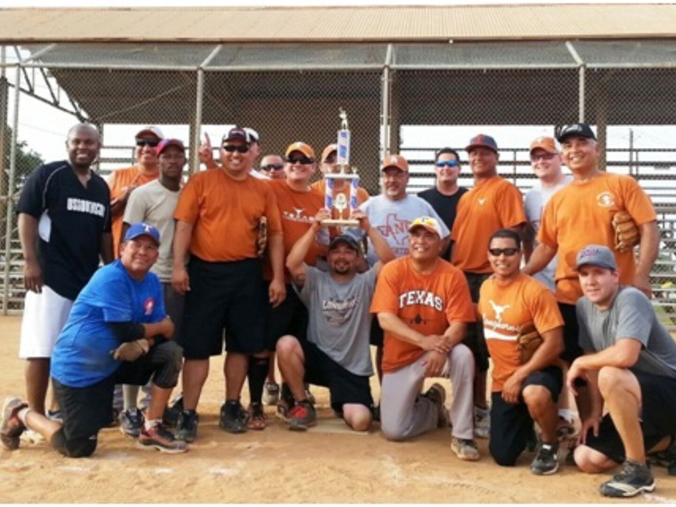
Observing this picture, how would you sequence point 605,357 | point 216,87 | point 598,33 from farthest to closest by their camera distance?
1. point 216,87
2. point 598,33
3. point 605,357

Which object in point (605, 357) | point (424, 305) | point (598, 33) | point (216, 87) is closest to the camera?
point (605, 357)

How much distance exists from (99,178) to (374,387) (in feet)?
10.5

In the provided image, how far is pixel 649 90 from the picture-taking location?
14.1 meters

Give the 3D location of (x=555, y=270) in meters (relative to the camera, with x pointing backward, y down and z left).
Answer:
(-4.66, 0.12, -1.53)

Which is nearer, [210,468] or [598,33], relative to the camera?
[210,468]

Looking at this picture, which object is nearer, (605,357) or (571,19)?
(605,357)

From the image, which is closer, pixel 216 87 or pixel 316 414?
pixel 316 414

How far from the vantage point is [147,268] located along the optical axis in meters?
4.01

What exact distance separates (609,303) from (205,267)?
251 cm

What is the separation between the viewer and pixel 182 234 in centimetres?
437

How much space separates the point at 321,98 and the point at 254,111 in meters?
1.69

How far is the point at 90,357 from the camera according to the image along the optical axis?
3.93 meters

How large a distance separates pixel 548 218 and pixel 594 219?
32cm

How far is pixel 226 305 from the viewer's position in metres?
4.46

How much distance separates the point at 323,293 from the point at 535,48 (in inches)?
318

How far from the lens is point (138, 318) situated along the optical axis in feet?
13.3

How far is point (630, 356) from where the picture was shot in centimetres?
343

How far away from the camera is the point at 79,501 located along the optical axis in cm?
317

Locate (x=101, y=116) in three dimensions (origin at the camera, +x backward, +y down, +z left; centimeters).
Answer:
(-1617, -332, 574)

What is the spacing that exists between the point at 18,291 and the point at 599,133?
12.1 m

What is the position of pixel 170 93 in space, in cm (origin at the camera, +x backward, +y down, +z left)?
(-1454, -350, 365)

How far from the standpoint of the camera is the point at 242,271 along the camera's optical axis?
445cm
